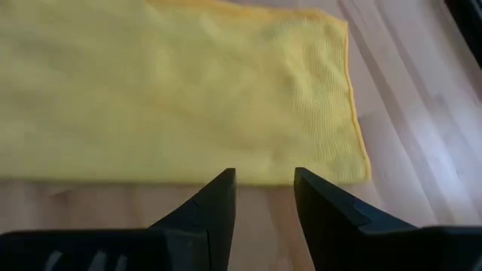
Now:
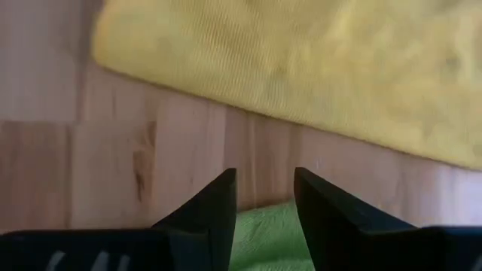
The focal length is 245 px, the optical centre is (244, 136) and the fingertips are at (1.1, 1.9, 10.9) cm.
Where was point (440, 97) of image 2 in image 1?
[282, 120]
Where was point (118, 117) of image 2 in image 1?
out of view
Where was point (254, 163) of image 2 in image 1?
out of view
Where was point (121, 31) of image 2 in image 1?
out of view
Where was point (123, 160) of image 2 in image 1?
out of view
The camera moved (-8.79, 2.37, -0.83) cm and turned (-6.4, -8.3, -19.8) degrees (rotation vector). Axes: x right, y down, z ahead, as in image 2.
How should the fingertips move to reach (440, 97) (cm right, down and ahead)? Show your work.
Match in image 1: (282, 120)
Lens distortion: small
Corrected for the turn = (282, 120) rotated by (6.4, 8.3, 19.8) degrees = (328, 112)
Shift in x = 328 - 440 = -112 px
Pixels from centre = 328 - 244 = 84 px
Depth = (focal length * move right - pixels from centre * move ahead) / shift = (245 * (-8.79) - 84 * (-0.83)) / (-112) = (-2153.55 - (-69.72)) / (-112) = -2083.83 / (-112) = 18.6 cm
Right of the camera ~ 15.1 cm
Down from the camera ~ -3.0 cm
Offset = (right, down, depth) - fingertips = (15.1, -3.0, 18.6) - (1.1, 1.9, 10.9) = (14.0, -4.9, 7.7) cm
Between the fingers? no
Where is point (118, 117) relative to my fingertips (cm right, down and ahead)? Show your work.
Match in image 1: out of view, so can't triangulate
Depth by eye ~ 15.4 cm
Right of the camera = (x - centre x) * depth / focal length = (118 - 244) * 15.4 / 245 = -7.9 cm
Down from the camera = (y - centre y) * depth / focal length = (117 - 136) * 15.4 / 245 = -1.2 cm
Offset = (right, down, depth) - fingertips = (-7.9, -1.2, 15.4) - (1.1, 1.9, 10.9) = (-9.0, -3.1, 4.5) cm
Between the fingers? no
